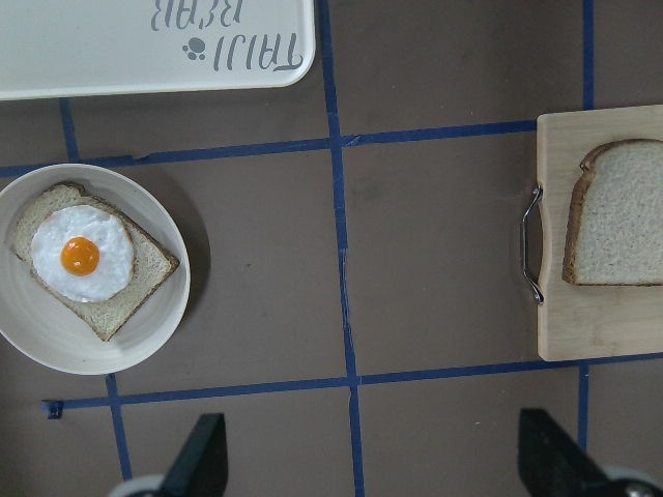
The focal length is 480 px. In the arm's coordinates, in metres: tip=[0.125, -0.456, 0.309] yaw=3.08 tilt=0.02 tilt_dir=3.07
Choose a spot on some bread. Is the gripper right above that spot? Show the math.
Bread: pixel (155, 263)
Going straight down, the gripper lands at: (341, 271)
Error right in the image ≈ -0.173 m
Error up in the image ≈ 0.015 m
Image right, in the arm's axes = (cos(yaw), sin(yaw)) = (cos(3.08), sin(3.08)) = (-0.998, 0.062)
Image up, in the arm's axes = (-sin(yaw), cos(yaw)) = (-0.062, -0.998)
Move = error right × image right + error up × image up = -0.173 × (-0.998, 0.062) + 0.015 × (-0.062, -0.998) = (0.172, -0.026) m
Target = tip + move = (0.125, -0.456) + (0.172, -0.026) = (0.297, -0.482) m
Length of the move = √(0.172² + (-0.026)²) = 0.174 m
Lined up (within 0.02 m)? 0.174 ≥ 0.02, so no
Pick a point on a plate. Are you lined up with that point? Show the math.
Plate: pixel (39, 326)
Going straight down, the gripper lands at: (341, 271)
Error right in the image ≈ -0.296 m
Error up in the image ≈ -0.046 m
Image right, in the arm's axes = (cos(yaw), sin(yaw)) = (cos(3.08), sin(3.08)) = (-0.998, 0.062)
Image up, in the arm's axes = (-sin(yaw), cos(yaw)) = (-0.062, -0.998)
Move = error right × image right + error up × image up = -0.296 × (-0.998, 0.062) + (-0.046) × (-0.062, -0.998) = (0.298, 0.028) m
Target = tip + move = (0.125, -0.456) + (0.298, 0.028) = (0.423, -0.428) m
Length of the move = √(0.298² + 0.028²) = 0.299 m
Lined up (within 0.02 m)? 0.299 ≥ 0.02, so no
